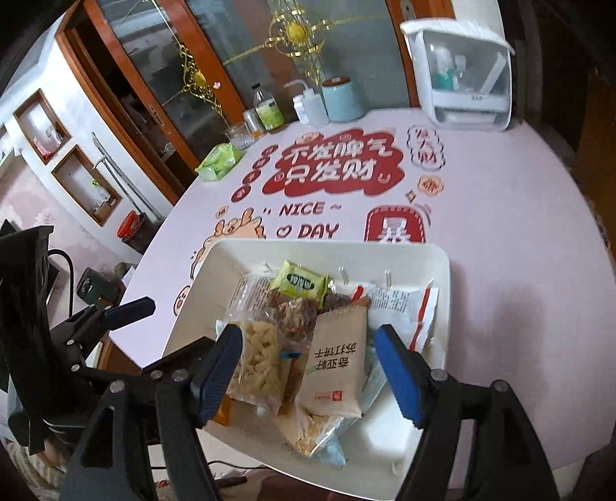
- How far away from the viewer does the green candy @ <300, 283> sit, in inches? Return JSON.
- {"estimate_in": 11.7}
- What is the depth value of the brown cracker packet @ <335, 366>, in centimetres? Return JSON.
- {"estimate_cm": 19.7}
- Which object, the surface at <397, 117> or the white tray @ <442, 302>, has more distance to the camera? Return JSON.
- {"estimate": "surface at <397, 117>"}
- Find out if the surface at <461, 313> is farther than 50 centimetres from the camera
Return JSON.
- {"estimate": false}
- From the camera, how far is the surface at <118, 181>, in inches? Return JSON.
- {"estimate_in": 44.2}
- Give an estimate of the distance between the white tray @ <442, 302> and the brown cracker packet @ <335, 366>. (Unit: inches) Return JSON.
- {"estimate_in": 4.6}
